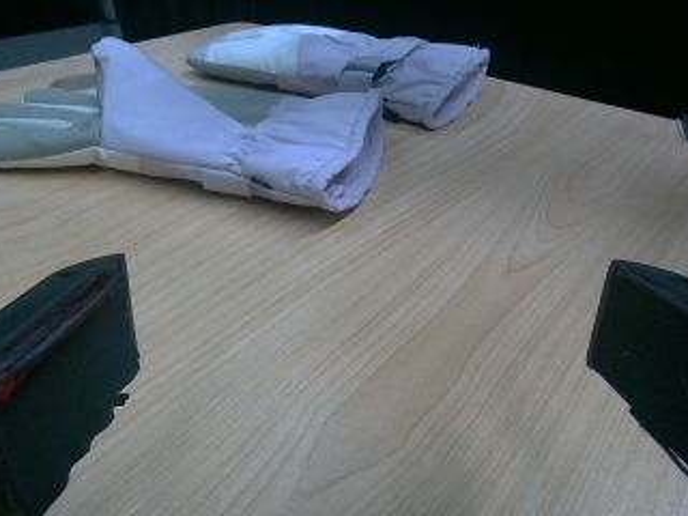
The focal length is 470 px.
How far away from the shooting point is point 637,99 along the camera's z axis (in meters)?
0.390

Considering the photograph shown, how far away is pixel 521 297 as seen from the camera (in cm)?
19.4

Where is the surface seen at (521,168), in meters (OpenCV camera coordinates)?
(0.106, -0.053, 0.285)

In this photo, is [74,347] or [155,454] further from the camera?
[155,454]

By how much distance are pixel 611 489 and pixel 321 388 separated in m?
0.087

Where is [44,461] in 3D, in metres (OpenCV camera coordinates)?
(-0.041, 0.028, 0.060)

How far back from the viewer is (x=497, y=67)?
457 mm

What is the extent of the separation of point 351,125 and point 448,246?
0.270 feet

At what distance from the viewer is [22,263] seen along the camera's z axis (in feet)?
0.650

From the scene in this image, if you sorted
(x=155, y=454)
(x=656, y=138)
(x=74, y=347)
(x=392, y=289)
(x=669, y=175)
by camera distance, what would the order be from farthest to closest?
(x=656, y=138) > (x=669, y=175) > (x=392, y=289) > (x=155, y=454) > (x=74, y=347)

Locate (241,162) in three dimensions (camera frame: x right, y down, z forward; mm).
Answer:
(-50, -47, 227)

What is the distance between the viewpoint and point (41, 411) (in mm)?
60

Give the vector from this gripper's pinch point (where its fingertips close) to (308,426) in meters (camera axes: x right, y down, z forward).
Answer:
(-0.014, 0.044, 0.029)

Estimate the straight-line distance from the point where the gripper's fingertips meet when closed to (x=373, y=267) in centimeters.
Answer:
9.2

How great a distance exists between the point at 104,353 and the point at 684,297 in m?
0.093

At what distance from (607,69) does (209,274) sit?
379 millimetres

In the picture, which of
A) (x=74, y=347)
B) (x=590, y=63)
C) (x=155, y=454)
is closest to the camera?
(x=74, y=347)

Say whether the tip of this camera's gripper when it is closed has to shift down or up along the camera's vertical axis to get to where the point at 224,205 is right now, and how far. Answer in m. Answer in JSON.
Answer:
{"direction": "up", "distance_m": 0.035}

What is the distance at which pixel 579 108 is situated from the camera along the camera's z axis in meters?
0.363

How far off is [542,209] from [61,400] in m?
0.239

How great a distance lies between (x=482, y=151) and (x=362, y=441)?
8.61 inches

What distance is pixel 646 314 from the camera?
8.0cm

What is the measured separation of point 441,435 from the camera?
0.468 feet

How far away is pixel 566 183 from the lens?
0.887 ft

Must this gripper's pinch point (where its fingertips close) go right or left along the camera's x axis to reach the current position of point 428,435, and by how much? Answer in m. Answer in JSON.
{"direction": "right", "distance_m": 0.022}

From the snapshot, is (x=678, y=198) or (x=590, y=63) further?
(x=590, y=63)

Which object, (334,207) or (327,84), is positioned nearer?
(334,207)
